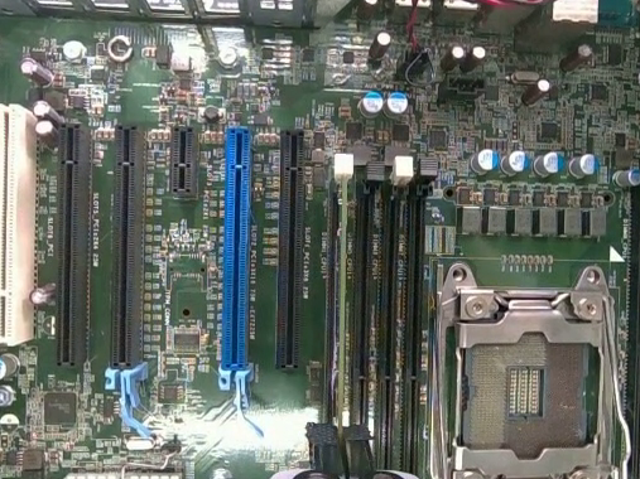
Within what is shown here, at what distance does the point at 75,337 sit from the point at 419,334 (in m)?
0.132

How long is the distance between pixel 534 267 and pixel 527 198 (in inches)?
1.12

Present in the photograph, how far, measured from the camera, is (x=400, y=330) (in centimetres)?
19.7

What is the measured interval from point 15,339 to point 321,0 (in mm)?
170

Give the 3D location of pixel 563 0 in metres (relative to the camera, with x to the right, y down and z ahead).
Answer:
(0.085, -0.084, 0.176)

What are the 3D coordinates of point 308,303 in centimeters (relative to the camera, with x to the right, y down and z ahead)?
(-0.4, 2.5, 19.6)

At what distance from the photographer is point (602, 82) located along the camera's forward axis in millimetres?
207

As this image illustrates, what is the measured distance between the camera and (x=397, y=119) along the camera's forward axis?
20.1 cm

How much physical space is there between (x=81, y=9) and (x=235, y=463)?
183mm

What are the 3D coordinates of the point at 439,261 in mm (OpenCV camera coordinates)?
(48, 9, 200)

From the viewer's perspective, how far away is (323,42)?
0.199 m

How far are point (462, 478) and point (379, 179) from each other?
122 mm

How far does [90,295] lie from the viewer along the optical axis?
190mm

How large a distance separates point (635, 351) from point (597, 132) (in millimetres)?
91

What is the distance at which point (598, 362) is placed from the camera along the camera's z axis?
202 mm

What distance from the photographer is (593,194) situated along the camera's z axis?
20.6cm

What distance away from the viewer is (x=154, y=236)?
0.193 meters

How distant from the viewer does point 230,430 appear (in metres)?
0.193
